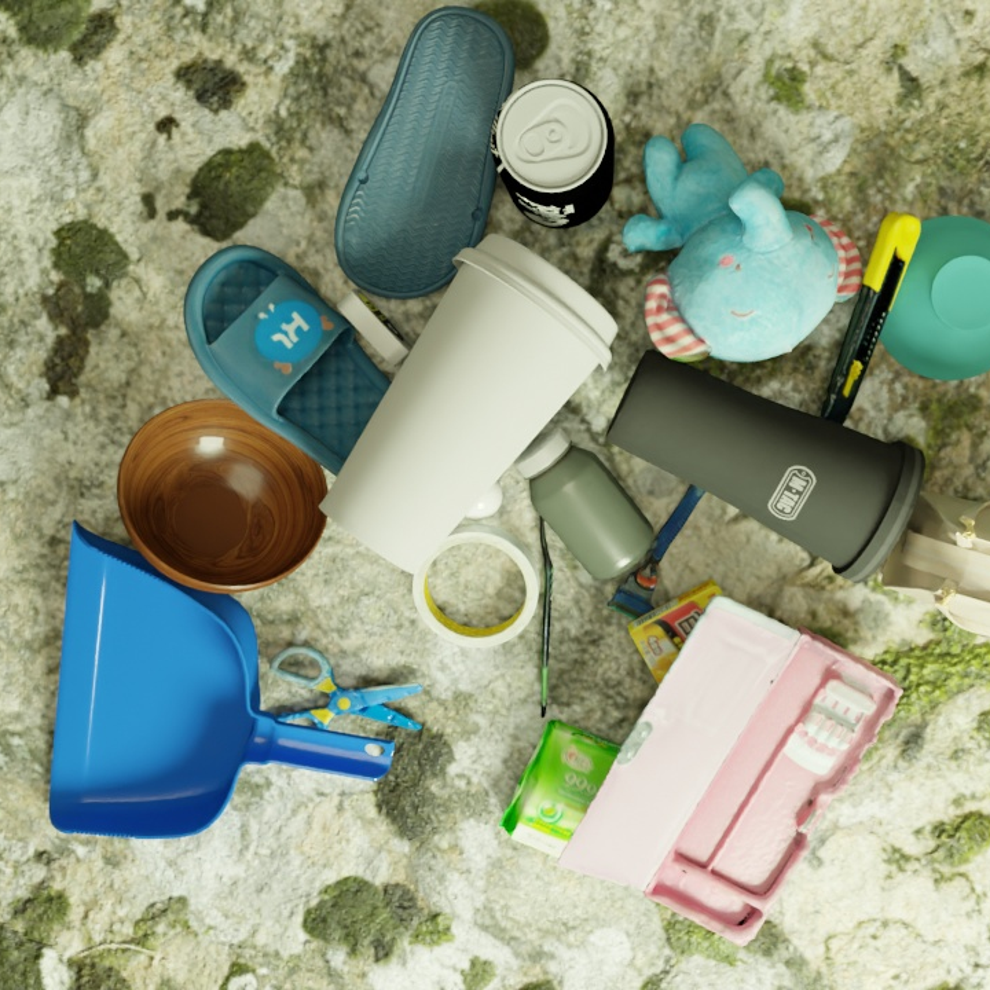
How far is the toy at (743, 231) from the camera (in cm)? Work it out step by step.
Edge pixels: (625, 246), (855, 246)
Physical size across the view ≈ 16.2 cm
Size in pixels = 855 − 625 = 230 px
Focal length ≈ 1260 px
Distance = focal length × physical size ÷ size in pixels = 1260 × 16.2 ÷ 230 = 88.7 cm
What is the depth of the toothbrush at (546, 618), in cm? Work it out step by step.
Edge pixels: (544, 520), (545, 717)
Physical size across the view ≈ 15.0 cm
Size in pixels = √((545 − 544)² + (717 − 520)²) = 197 px
Distance = focal length × physical size ÷ size in pixels = 1260 × 15.0 ÷ 197 = 95.9 cm
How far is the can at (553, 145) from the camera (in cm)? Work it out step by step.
Edge pixels: (553, 79), (553, 228)
Physical size across the view ≈ 10.2 cm
Size in pixels = 228 − 79 = 149 px
Distance = focal length × physical size ÷ size in pixels = 1260 × 10.2 ÷ 149 = 86.3 cm
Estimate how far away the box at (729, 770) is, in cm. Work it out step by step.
Edge pixels: (818, 635), (654, 901)
Physical size across the view ≈ 22.7 cm
Size in pixels = √((818 − 654)² + (901 − 635)²) = 312 px
Distance = focal length × physical size ÷ size in pixels = 1260 × 22.7 ÷ 312 = 91.7 cm
